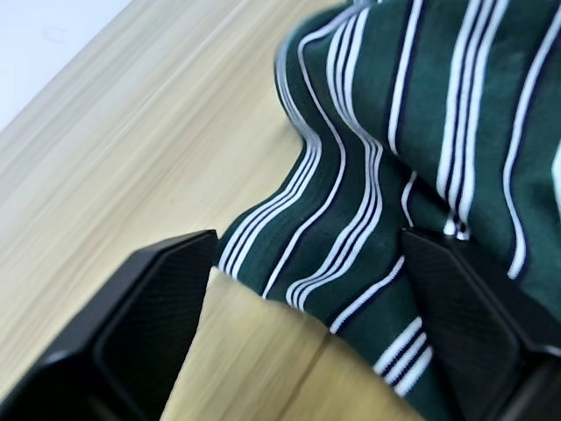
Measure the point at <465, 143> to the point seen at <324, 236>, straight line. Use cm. About 5.6 centimeters.
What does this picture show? It shows a close-up of two black gripper fingers at a piece of dark green striped cloth on a pale wood-grain surface.
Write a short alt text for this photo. Dark green fabric with white and navy stripes lies crumpled on a light wooden surface between two black gripper fingers.
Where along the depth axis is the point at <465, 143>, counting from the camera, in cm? I'd estimate 7.7 centimeters.
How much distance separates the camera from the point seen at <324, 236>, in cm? That's 10.9 centimeters.
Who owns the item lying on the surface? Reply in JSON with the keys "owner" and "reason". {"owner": null, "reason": "The photo can't show who owns it."}
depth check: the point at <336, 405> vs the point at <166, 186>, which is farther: The point at <166, 186>, it's more distant.
